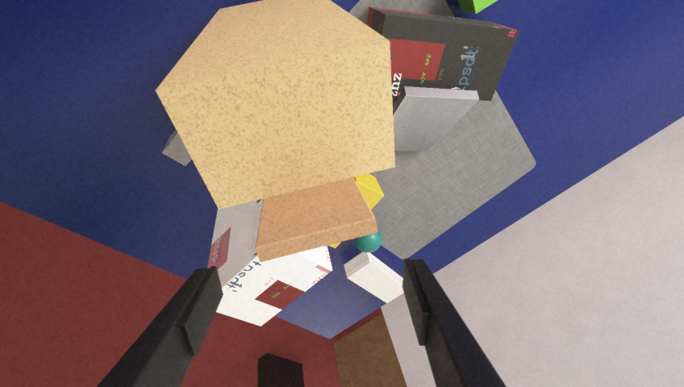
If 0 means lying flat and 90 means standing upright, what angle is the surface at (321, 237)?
14°.
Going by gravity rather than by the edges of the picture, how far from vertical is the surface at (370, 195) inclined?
90°.
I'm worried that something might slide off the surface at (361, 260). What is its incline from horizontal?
90°.
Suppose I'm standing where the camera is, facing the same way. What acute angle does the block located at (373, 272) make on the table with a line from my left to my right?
51°.
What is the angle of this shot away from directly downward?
39°.
